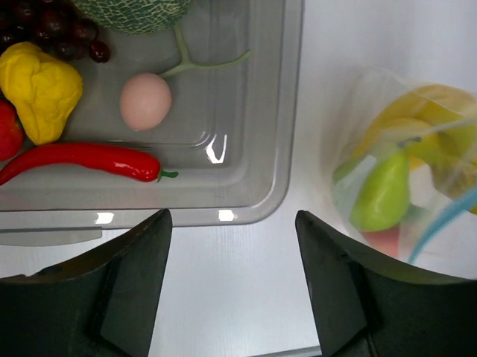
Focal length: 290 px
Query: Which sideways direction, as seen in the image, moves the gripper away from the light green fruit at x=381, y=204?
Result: left
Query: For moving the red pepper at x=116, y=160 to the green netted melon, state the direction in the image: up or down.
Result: up
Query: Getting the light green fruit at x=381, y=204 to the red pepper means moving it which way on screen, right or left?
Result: left
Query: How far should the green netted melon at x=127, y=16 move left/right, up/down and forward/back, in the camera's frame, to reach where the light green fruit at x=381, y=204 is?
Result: right by 21.3 centimetres, down by 14.7 centimetres, forward by 3.8 centimetres
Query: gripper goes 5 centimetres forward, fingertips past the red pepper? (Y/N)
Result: N
